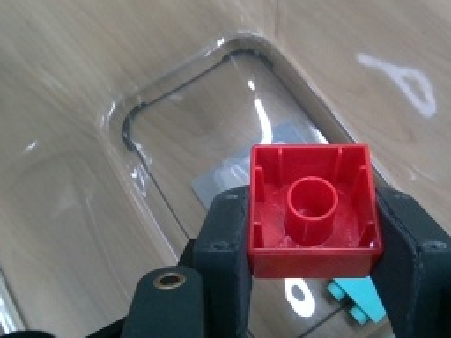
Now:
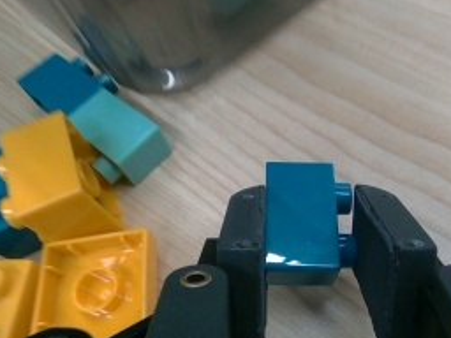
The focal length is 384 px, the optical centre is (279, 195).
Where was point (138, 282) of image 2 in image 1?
out of view
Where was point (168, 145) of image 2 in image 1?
out of view
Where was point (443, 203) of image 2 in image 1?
out of view
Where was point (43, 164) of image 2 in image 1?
out of view
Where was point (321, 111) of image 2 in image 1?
out of view
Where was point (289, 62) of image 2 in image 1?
out of view
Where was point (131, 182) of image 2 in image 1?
out of view
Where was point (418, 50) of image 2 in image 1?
out of view
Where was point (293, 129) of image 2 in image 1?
out of view
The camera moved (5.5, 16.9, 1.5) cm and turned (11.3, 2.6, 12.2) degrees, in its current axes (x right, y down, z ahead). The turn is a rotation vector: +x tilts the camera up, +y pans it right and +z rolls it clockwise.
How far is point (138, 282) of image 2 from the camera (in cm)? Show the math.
In image 1: out of view, so can't triangulate
Estimated depth ≈ 11.2 cm
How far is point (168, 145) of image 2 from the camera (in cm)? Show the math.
In image 1: out of view, so can't triangulate
Estimated depth ≈ 14.0 cm
